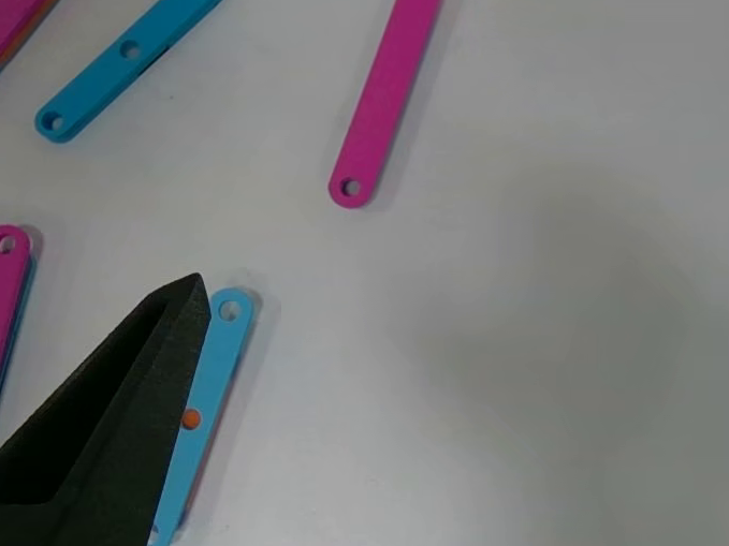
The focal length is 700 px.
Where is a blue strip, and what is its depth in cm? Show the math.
Location: (226, 340)
Edge pixels: (174, 531), (237, 289)
Span in pixels = √((237 - 174)² + (531 - 289)²) = 250 px
True span ≈ 10.7 cm
Depth = focal length × true span / span in pixels = 700 × 10.7 / 250 = 30.0 cm
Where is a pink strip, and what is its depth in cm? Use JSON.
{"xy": [382, 99], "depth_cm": 32.5}
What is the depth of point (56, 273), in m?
0.33
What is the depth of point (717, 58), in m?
0.34
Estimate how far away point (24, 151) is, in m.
0.34
